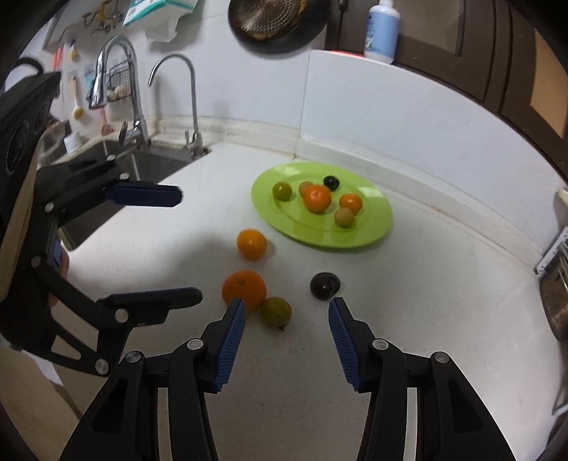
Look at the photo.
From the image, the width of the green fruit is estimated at 29 millimetres.
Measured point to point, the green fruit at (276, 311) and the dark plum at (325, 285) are 54 millimetres apart.
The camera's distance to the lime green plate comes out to 297 millimetres.
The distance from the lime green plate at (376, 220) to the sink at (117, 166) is 313 millimetres.
